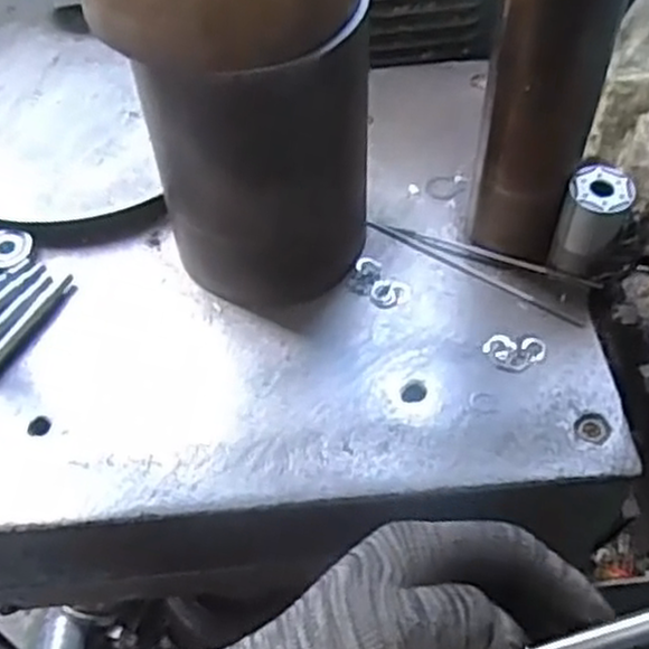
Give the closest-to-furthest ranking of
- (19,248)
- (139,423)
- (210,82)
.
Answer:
(210,82) → (139,423) → (19,248)

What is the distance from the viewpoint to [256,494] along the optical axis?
464 mm

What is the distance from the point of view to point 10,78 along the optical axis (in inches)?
25.96

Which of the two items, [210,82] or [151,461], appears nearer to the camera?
[210,82]

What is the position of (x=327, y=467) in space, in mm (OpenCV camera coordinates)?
(1, 81, 471)

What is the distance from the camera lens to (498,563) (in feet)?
1.072

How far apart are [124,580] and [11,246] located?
9.40 inches

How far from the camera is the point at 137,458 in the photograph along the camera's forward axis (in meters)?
0.483

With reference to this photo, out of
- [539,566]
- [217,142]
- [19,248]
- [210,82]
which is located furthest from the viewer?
[19,248]

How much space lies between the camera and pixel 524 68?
0.451 m

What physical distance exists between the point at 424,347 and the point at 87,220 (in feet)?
0.818

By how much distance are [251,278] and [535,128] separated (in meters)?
0.193

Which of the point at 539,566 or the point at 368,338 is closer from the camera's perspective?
the point at 539,566

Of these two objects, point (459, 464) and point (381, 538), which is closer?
point (381, 538)

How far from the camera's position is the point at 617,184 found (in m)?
0.497

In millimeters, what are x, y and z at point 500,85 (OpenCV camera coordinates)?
(100, -135, 470)

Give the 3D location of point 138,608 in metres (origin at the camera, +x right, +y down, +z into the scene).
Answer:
(-0.179, 0.273, 0.797)

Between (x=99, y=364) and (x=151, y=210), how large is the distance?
5.06 inches

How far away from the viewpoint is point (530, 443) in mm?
477

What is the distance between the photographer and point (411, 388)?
19.80 inches

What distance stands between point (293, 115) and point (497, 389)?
203 mm

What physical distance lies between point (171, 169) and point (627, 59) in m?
0.420

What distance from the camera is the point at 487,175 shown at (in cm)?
52.5
